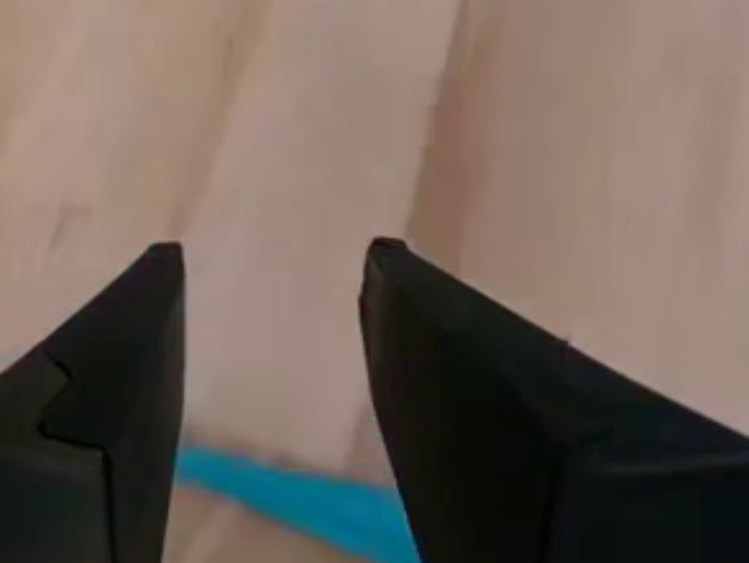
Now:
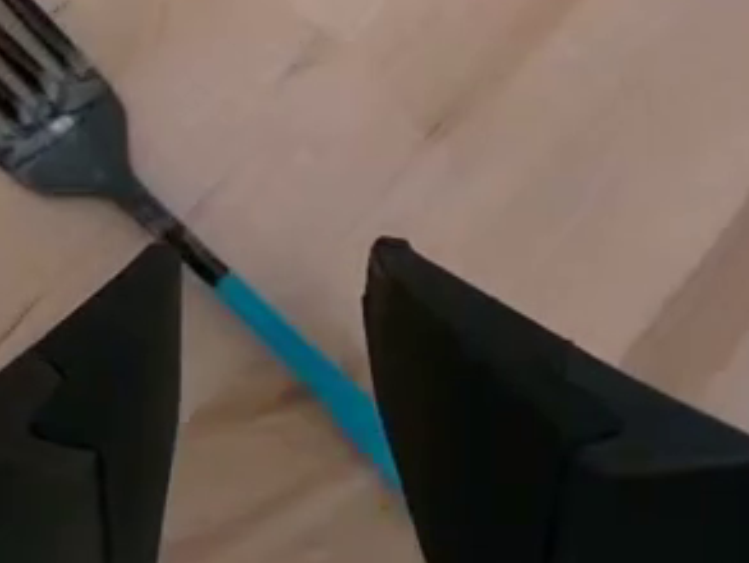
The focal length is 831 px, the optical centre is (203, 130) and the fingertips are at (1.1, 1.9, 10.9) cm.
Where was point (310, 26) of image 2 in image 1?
[55, 204]
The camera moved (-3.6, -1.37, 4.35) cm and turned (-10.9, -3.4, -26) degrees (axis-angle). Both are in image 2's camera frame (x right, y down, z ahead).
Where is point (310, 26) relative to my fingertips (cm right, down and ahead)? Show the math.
Same point in image 1: (55, 204)
Lens distortion: small
Corrected for the turn = (55, 204) rotated by (10.9, 3.4, 26) degrees = (121, -11)
Shift in x = 121 - 310 = -189 px
Pixels from centre = 121 - 203 = -82 px
Depth = (focal length · move right - pixels from centre · move ahead) / shift = (831 · (-3.6) - (-82) · 4.35) / (-189) = (-2991.6 - (-356.7)) / (-189) = -2634.9 / (-189) = 13.9 cm
Right of the camera = (x - centre x) · depth / focal length = (310 - 203) · 13.9 / 831 = 1.8 cm
Down from the camera = (y - centre y) · depth / focal length = (26 - 130) · 13.9 / 831 = -1.7 cm
Offset = (right, down, depth) - fingertips = (1.8, -1.7, 13.9) - (1.1, 1.9, 10.9) = (0.7, -3.6, 3.0) cm
Between the fingers? no
